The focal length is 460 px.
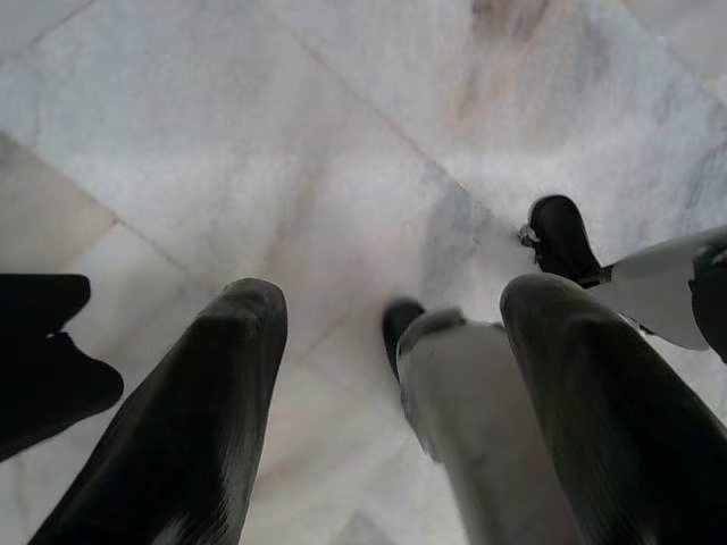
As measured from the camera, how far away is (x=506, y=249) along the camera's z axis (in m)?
0.635

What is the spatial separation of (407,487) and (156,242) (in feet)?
1.606

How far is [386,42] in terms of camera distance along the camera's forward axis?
23.34 inches

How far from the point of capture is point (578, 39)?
60.9cm

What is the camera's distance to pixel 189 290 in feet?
2.015

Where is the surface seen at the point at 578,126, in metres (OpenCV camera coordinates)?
(0.286, -0.201, 0.623)

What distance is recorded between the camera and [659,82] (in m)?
0.623

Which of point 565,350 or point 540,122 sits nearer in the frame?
point 565,350

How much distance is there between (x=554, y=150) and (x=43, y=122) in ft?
2.190

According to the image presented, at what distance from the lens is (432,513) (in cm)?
67.4

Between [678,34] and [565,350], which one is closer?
[565,350]

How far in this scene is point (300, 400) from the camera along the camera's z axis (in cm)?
64.1

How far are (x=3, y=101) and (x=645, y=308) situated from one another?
0.769m

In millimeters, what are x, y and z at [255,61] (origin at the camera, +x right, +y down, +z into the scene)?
(-145, -272, 585)

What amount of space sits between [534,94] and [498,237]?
19.7 centimetres

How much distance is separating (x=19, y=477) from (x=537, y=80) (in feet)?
2.918

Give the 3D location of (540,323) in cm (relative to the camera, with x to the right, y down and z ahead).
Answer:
(3.1, 0.9, 8.4)

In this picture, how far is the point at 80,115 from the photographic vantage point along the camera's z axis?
581 mm

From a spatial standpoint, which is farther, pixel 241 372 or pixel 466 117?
pixel 466 117

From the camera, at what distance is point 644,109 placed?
62.6cm

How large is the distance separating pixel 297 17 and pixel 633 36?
1.466ft
